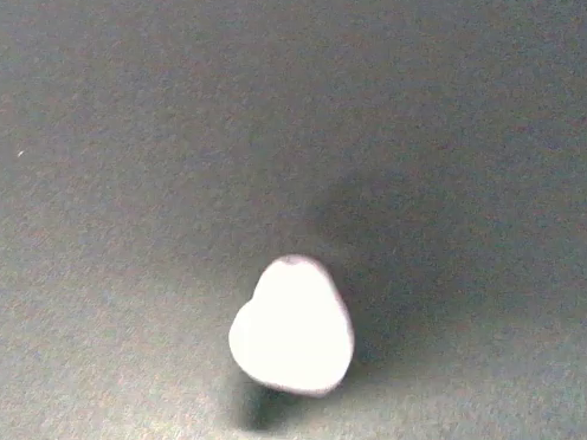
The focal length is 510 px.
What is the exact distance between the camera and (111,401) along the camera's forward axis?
0.404ft

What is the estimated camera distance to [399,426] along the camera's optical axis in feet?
0.382

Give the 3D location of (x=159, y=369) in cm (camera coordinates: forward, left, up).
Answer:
(12.1, 3.2, -3.6)

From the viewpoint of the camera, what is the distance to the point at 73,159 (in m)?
0.116

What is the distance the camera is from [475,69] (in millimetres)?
106

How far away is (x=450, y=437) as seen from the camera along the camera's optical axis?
0.379 feet

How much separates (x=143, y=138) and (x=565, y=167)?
3.41 inches

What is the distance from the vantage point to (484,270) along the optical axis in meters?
0.110

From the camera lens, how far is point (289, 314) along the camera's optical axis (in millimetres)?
114

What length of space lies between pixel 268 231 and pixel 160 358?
4.1 cm

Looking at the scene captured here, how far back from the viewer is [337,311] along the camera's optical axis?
4.47 inches

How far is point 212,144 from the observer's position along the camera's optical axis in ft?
0.370

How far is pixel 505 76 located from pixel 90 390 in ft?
0.385

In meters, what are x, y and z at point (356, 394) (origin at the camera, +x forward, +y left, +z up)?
(0.116, -0.013, -0.038)

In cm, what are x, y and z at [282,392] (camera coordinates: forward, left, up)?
(11.8, 0.3, -3.9)

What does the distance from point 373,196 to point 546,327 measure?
4.2 cm

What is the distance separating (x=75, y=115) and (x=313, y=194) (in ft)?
0.194

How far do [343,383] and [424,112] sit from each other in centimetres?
6.0
